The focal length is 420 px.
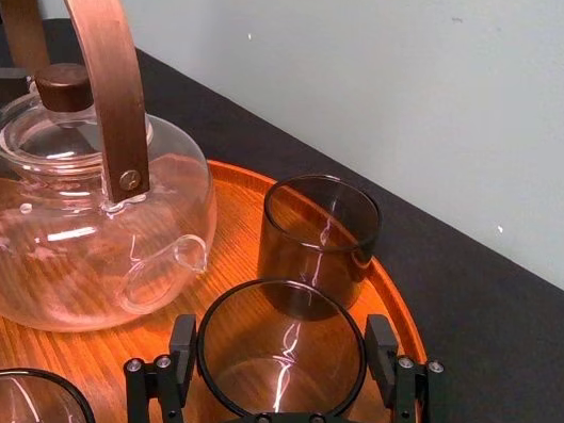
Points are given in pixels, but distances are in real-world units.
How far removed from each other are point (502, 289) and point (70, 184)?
0.918ft

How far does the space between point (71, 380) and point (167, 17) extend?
47.4 centimetres

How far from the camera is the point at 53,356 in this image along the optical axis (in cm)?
21.2

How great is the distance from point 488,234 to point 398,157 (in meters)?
0.10

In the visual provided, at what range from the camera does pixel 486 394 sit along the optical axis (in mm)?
230

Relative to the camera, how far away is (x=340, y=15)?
0.36 metres

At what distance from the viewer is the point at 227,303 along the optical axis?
18.0cm

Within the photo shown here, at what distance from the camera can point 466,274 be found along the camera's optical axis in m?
0.30

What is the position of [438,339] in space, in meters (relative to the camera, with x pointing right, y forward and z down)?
(0.094, 0.256, 0.077)

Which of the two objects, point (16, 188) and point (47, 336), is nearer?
point (16, 188)

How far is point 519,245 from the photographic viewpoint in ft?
1.06

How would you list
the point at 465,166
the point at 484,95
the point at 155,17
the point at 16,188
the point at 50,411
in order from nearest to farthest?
the point at 50,411
the point at 16,188
the point at 484,95
the point at 465,166
the point at 155,17

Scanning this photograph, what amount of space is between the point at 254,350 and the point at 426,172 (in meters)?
0.23

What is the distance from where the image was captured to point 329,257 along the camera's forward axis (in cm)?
22.2

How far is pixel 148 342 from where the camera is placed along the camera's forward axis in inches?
8.85

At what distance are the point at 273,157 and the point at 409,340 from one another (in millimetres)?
223

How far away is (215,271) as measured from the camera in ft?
0.89

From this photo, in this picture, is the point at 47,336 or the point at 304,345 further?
the point at 47,336

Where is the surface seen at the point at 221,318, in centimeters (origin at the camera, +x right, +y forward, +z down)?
(-2.6, 18.0, 4.6)

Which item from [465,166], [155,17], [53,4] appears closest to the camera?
[465,166]

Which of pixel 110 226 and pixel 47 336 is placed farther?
pixel 47 336

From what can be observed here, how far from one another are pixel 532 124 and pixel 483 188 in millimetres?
59

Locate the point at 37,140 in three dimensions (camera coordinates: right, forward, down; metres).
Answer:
(-0.118, 0.197, -0.035)
